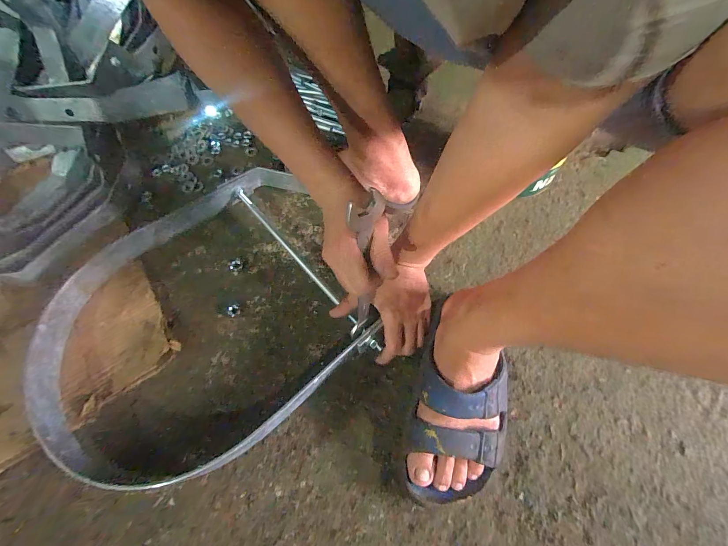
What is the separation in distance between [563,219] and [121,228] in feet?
2.617

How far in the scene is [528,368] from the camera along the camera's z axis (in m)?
0.451

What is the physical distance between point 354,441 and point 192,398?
9.27 inches

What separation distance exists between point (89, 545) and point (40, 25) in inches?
34.34

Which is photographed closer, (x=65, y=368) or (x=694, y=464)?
(x=694, y=464)

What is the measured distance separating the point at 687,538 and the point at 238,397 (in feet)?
1.849

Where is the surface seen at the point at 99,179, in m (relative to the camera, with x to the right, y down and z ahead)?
(-0.489, -0.173, 0.590)

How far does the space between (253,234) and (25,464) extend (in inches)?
16.84

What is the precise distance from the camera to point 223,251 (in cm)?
55.3

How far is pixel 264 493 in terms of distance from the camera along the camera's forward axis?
39.2cm

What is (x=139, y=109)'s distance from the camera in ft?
2.207

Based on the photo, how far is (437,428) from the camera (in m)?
0.371

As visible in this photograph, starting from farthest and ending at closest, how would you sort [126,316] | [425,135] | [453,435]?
[425,135] > [126,316] > [453,435]

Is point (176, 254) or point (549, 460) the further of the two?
point (176, 254)

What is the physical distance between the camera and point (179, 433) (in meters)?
0.430

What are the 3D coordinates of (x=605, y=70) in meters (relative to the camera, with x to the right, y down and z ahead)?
(0.124, -0.104, 0.163)

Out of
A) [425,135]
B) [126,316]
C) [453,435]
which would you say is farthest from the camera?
[425,135]

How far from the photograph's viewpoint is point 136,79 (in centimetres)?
68.6

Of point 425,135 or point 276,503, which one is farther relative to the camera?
point 425,135

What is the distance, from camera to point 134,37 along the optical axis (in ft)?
2.205

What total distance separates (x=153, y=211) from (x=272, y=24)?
0.424 meters

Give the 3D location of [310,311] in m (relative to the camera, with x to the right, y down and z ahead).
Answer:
(-0.084, 0.060, 0.501)

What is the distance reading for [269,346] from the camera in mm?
480
